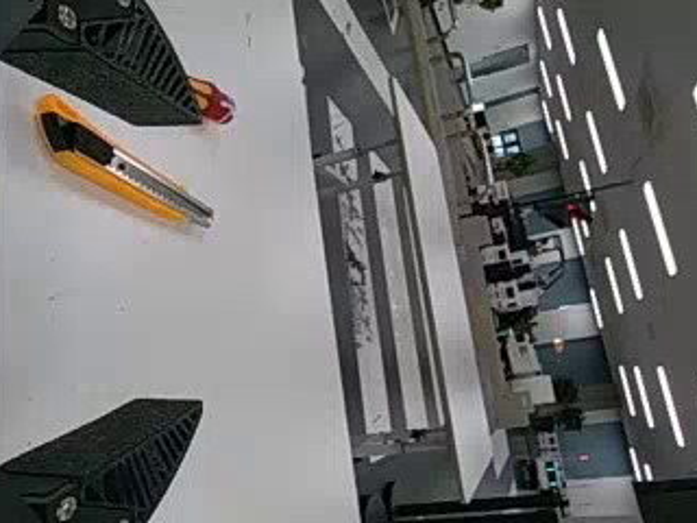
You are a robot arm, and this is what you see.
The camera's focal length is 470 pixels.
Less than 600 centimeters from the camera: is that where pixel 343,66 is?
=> Yes
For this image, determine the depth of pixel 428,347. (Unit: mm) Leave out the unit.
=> 4127
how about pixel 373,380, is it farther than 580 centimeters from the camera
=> No
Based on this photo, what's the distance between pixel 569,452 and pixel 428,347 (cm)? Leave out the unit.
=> 1030.8
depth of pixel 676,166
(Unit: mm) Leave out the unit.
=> 4871
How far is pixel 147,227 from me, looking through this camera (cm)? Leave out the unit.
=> 36.4
